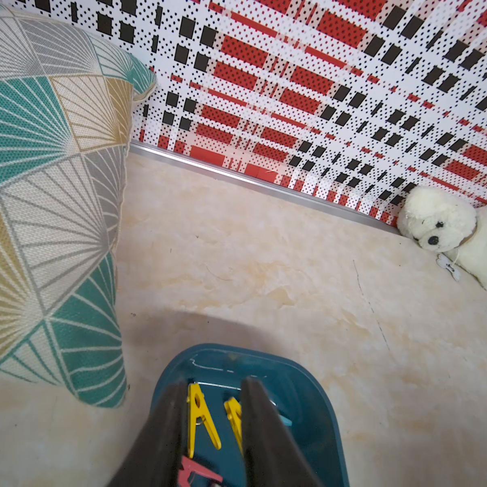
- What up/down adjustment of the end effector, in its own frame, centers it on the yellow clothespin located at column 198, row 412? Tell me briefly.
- Shift 6.6 inches down.
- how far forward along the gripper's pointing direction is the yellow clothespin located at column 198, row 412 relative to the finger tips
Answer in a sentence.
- In the gripper's forward direction, the gap from the tips to the yellow clothespin located at column 198, row 412 measures 4.0 inches.
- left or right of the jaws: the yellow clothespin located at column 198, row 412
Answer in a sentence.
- From the hand's current position, the yellow clothespin located at column 198, row 412 is to the left.
